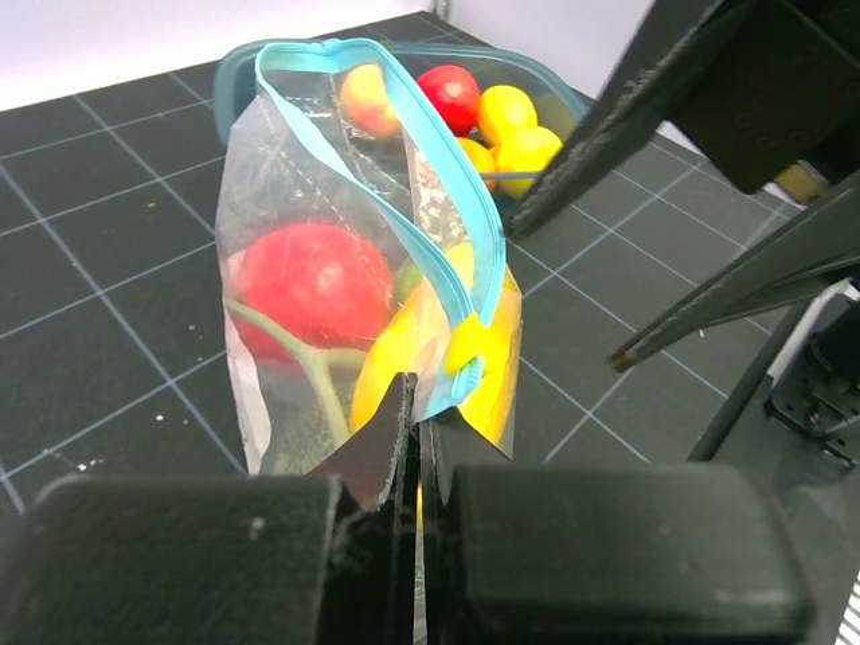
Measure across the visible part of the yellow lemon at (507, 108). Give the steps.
True size ~ 6.3 cm
Endpoints: (477, 124), (529, 98)
Size in the image = sqrt((529 - 477)**2 + (124 - 98)**2) = 58 px
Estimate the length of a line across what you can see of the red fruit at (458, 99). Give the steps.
True size ~ 7.0 cm
Endpoints: (436, 67), (475, 122)
Size in the image = sqrt((475 - 436)**2 + (122 - 67)**2) = 67 px
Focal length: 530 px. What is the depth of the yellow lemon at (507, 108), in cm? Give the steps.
Depth = focal length * true size / size in the image = 530 * 6.3 / 58 = 57.6 cm
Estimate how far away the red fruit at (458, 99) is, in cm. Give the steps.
Depth = focal length * true size / size in the image = 530 * 7.0 / 67 = 55.4 cm
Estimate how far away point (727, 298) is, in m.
0.12
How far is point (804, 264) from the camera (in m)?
0.12
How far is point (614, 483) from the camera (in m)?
0.03
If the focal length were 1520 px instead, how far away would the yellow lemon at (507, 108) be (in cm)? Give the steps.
Depth = focal length * true size / size in the image = 1520 * 6.3 / 58 = 165.1 cm
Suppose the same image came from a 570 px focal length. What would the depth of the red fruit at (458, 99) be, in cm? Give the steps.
Depth = focal length * true size / size in the image = 570 * 7.0 / 67 = 59.6 cm
